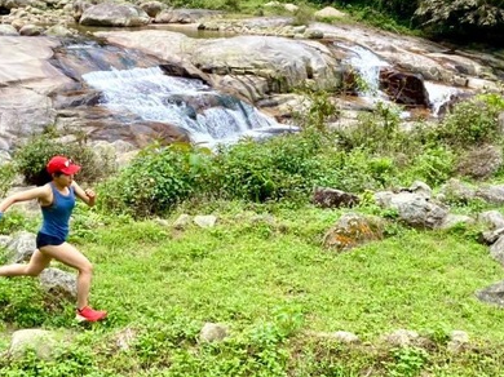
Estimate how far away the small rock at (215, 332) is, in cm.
488.3
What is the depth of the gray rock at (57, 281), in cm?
570.3
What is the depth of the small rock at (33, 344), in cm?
462.1
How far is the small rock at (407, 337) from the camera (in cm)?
485.9
